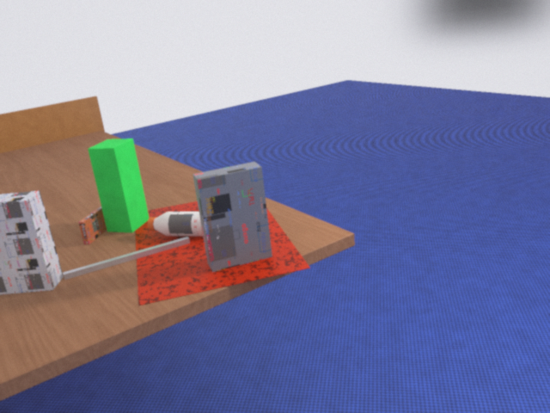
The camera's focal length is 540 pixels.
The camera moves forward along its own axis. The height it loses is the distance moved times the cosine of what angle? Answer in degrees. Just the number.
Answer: 69
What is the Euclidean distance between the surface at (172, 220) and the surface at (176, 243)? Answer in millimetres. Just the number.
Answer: 54
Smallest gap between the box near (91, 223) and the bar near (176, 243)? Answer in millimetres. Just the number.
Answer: 131
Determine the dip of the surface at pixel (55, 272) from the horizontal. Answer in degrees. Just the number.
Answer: 90
